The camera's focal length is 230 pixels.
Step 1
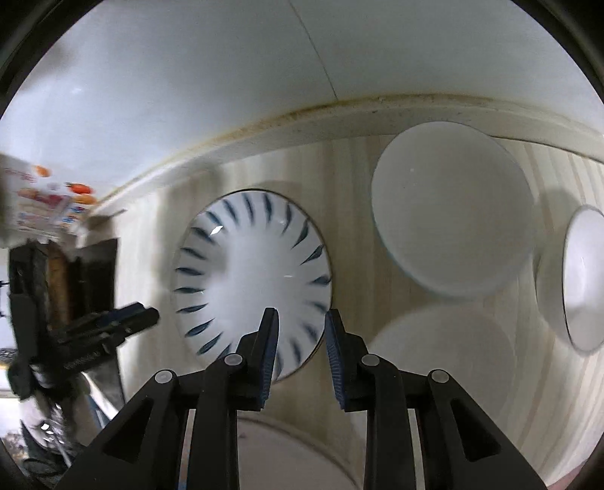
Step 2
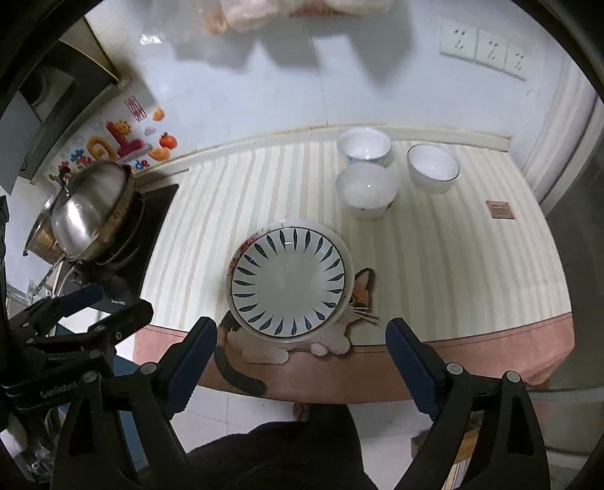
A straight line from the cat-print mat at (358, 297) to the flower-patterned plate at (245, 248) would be 19.8 centimeters long.
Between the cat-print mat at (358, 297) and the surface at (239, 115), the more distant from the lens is the surface at (239, 115).
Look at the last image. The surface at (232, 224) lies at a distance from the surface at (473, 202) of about 50.9 centimeters.
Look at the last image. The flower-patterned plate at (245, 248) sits 37.6 centimeters from the camera.
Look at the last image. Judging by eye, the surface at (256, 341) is 34.8 centimeters from the camera.
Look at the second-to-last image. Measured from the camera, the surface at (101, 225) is 40.7 centimeters away.
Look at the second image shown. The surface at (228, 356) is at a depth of 34.6 centimeters.
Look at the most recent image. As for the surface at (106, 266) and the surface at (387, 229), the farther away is the surface at (106, 266).
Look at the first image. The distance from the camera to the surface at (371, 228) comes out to 17.7 centimeters.
